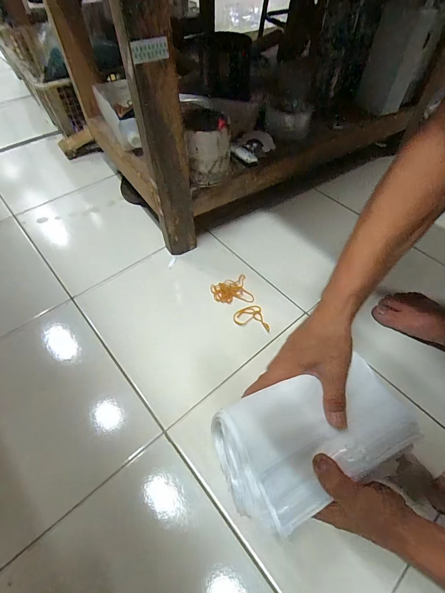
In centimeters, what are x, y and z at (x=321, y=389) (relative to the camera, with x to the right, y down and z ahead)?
(10.8, 10.1, 33.2)

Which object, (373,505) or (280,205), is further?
(280,205)

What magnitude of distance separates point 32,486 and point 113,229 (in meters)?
0.52

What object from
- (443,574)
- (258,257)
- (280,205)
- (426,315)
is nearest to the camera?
(443,574)

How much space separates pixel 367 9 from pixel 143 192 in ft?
1.88

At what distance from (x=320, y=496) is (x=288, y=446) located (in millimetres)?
52

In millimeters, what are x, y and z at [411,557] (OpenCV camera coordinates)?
(168, 230, 270)

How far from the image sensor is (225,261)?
624 millimetres

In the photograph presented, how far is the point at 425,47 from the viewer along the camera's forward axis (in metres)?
0.64

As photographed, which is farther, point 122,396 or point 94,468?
point 122,396

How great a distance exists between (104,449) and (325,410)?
0.34 m

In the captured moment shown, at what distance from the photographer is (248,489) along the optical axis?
12.30 inches

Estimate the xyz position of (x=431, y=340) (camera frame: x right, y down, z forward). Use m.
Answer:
(0.348, 0.072, 0.499)

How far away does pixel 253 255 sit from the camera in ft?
2.07

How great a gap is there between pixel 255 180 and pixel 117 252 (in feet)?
1.25

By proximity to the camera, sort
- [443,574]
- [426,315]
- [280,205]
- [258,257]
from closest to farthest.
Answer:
[443,574] → [426,315] → [258,257] → [280,205]

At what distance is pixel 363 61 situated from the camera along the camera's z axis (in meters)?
0.66

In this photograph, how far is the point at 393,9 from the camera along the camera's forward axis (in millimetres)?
593

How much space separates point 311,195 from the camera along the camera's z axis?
0.75 meters

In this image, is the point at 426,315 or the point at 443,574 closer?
the point at 443,574

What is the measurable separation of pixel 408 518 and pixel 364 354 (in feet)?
0.91

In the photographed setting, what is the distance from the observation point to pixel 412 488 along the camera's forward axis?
1.276ft

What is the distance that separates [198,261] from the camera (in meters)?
0.62
